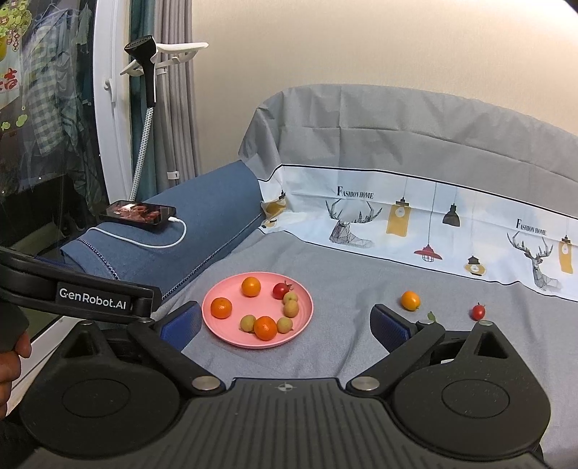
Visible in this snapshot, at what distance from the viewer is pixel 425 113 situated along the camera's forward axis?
2.162 feet

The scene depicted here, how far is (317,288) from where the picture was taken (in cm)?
56.1

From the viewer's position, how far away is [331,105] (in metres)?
0.756

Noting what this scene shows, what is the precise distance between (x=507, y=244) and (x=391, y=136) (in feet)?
1.602

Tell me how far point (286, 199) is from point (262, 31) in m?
0.714

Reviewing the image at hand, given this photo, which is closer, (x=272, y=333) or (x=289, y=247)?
(x=272, y=333)

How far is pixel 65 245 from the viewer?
373mm

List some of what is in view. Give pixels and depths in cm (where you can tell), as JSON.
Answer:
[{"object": "garment steamer", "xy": [145, 54], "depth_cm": 63.9}, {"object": "white-framed glass door", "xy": [108, 108]}]

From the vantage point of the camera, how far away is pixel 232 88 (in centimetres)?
100.4

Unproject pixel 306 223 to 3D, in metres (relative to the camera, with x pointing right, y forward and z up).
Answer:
(0.059, 0.806, 0.055)

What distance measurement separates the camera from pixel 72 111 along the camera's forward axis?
108.1cm

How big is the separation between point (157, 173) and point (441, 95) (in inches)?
41.59

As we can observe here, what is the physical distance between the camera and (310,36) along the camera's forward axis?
0.783 m

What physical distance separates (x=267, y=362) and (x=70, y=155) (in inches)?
69.76

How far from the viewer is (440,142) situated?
0.661m

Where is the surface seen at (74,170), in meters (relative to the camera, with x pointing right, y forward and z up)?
(-1.517, 1.444, 0.508)

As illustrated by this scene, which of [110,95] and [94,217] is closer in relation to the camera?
[110,95]

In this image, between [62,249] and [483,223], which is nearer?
[62,249]
